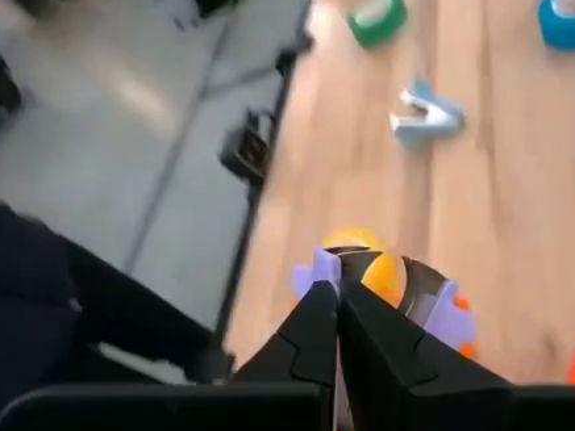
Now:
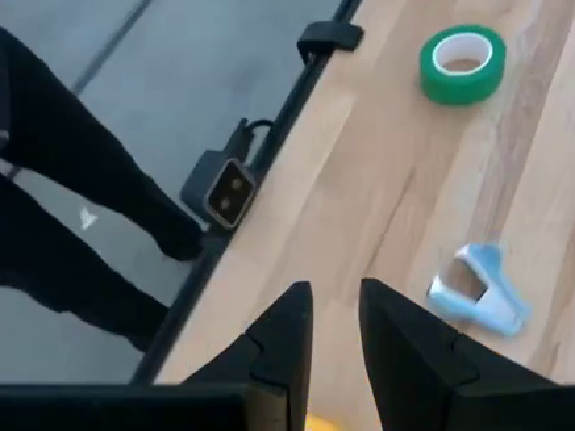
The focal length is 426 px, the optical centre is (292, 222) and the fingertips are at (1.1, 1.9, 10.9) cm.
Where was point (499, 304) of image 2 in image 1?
[440, 114]
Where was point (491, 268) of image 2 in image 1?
[427, 95]
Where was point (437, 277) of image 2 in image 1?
[394, 116]
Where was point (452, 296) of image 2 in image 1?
[407, 123]
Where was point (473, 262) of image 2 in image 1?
[414, 99]
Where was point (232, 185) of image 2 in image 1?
[252, 145]
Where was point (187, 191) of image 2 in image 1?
[224, 154]
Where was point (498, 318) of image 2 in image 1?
[441, 122]
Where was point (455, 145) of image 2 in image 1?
[391, 59]
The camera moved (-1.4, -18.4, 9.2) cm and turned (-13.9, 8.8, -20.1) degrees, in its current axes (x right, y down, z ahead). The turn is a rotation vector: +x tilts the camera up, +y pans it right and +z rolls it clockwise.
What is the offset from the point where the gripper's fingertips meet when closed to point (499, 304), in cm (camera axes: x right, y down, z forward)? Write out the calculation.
Same point in image 1: (440, 114)
Lens distortion: small
Corrected for the turn = (440, 114) rotated by (13.9, -8.8, 20.1) degrees = (426, 55)
Disparity in y = 55 - 304 = -249 px
Pixels from centre = 55 - 222 = -167 px
Depth = (focal length · move down - pixels from centre · move ahead) / disparity = (426 · (-18.4) - (-167) · 9.2) / (-249) = (-7838.4 - (-1536.4)) / (-249) = -6302 / (-249) = 25.3 cm
Right of the camera = (x - centre x) · depth / focal length = (499 - 292) · 25.3 / 426 = 12.3 cm
Down from the camera = (y - centre y) · depth / focal length = (304 - 222) · 25.3 / 426 = 4.9 cm
From the fingertips = (right, down, depth) - fingertips = (12.3, 4.9, 25.3) - (1.1, 1.9, 10.9) = (11.2, 3.0, 14.4) cm
Between the fingers? no
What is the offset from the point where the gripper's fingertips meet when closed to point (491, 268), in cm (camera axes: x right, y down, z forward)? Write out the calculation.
Same point in image 1: (427, 95)
Lens distortion: small
Corrected for the turn = (427, 95) rotated by (13.9, -8.8, 20.1) degrees = (423, 30)
Disparity in y = 30 - 268 = -238 px
Pixels from centre = 30 - 222 = -192 px
Depth = (focal length · move down - pixels from centre · move ahead) / disparity = (426 · (-18.4) - (-192) · 9.2) / (-238) = (-7838.4 - (-1766.4)) / (-238) = -6072 / (-238) = 25.5 cm
Right of the camera = (x - centre x) · depth / focal length = (491 - 292) · 25.5 / 426 = 11.9 cm
Down from the camera = (y - centre y) · depth / focal length = (268 - 222) · 25.5 / 426 = 2.8 cm
From the fingertips = (right, down, depth) - fingertips = (11.9, 2.8, 25.5) - (1.1, 1.9, 10.9) = (10.8, 0.9, 14.6) cm
Between the fingers? no
